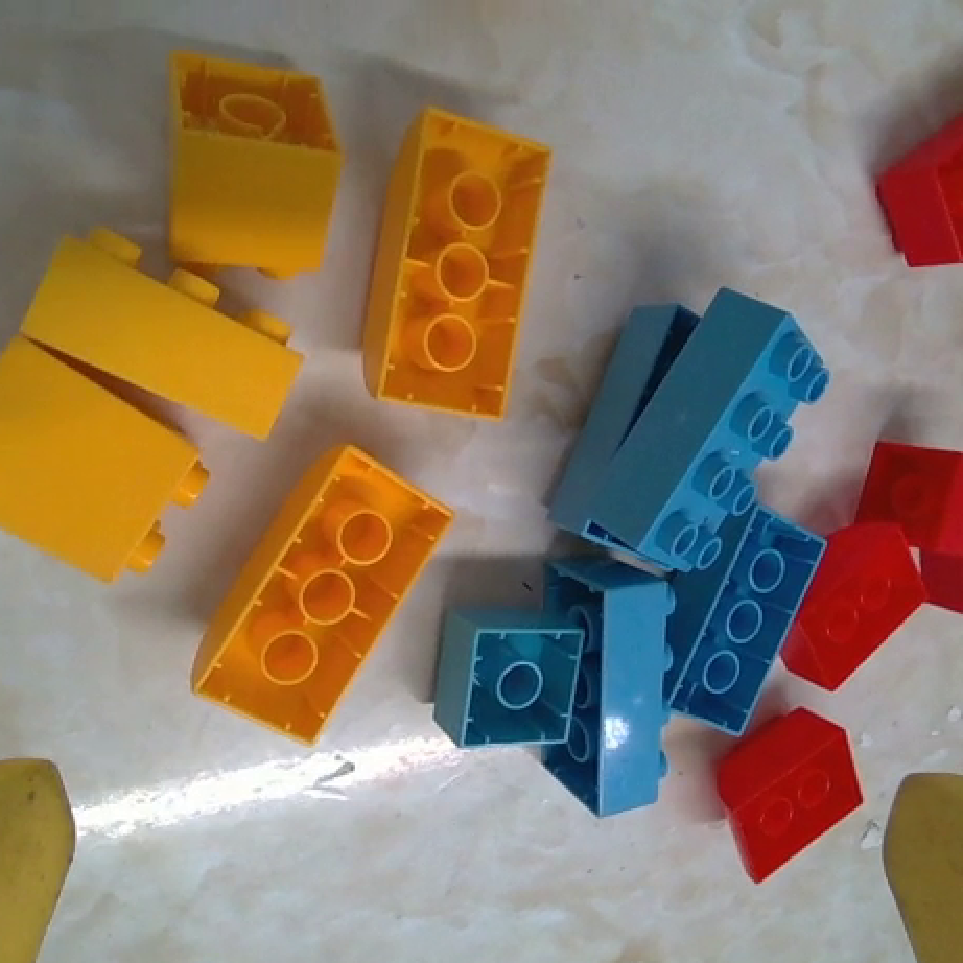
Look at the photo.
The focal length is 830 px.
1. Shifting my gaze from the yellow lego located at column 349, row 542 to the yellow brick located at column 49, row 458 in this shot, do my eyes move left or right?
left
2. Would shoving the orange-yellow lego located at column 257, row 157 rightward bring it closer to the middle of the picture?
yes
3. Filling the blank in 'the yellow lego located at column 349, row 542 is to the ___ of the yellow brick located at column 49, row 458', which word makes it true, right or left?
right
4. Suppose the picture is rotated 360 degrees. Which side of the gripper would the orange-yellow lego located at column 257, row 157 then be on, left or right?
left
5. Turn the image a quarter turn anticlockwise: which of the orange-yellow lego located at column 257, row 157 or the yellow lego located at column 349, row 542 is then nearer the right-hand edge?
the yellow lego
